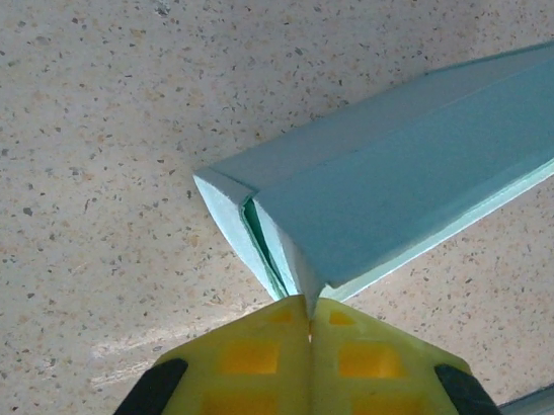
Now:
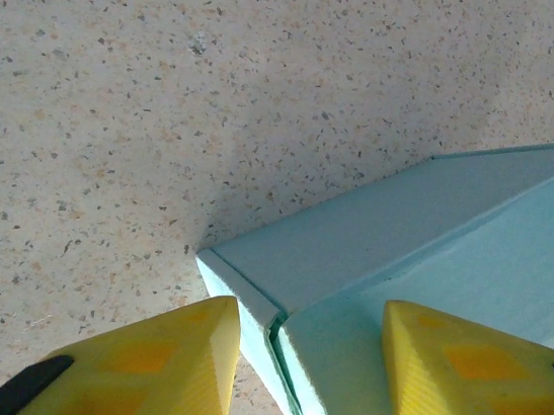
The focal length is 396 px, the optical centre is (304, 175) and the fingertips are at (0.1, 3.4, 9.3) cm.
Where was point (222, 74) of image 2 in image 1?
[190, 30]
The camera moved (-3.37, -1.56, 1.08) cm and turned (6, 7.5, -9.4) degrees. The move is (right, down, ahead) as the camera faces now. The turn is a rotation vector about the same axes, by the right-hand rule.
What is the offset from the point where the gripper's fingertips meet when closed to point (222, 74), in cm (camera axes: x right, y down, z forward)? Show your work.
Match in image 1: (190, 30)
Lens distortion: small
With the camera's turn undone = (190, 30) rotated by (-6, -7.5, 9.4) degrees = (159, 49)
Parallax in x = 159 − 222 = -63 px
Pixels from centre = 159 − 304 = -145 px
Depth = (focal length × move right − pixels from centre × move ahead) ÷ parallax = (396 × (-3.37) − (-145) × 1.08) ÷ (-63) = (-1334.52 − (-156.6)) ÷ (-63) = -1177.92 ÷ (-63) = 18.7 cm
Right of the camera = (x − centre x) × depth ÷ focal length = (222 − 304) × 18.7 ÷ 396 = -3.9 cm
Down from the camera = (y − centre y) × depth ÷ focal length = (74 − 175) × 18.7 ÷ 396 = -4.8 cm
Offset = (right, down, depth) − fingertips = (-3.9, -4.8, 18.7) − (0.1, 3.4, 9.3) = (-4.0, -8.2, 9.4) cm
Between the fingers? no
